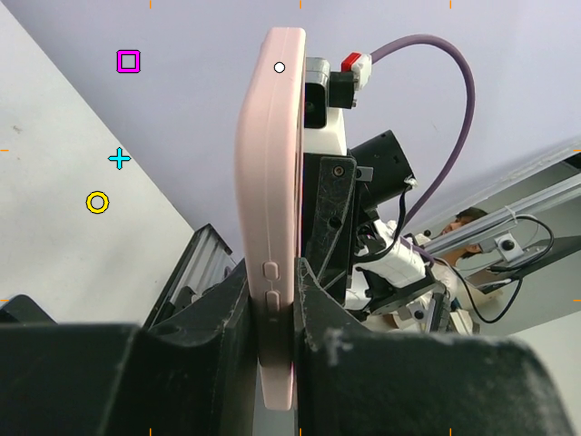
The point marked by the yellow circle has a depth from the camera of fifty-six centimetres.
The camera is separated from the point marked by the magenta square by sixty-five centimetres.
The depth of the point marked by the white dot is nine centimetres.
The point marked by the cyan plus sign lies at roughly sixty-six centimetres from the camera.
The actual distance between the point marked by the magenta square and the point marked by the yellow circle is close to twenty-eight centimetres.
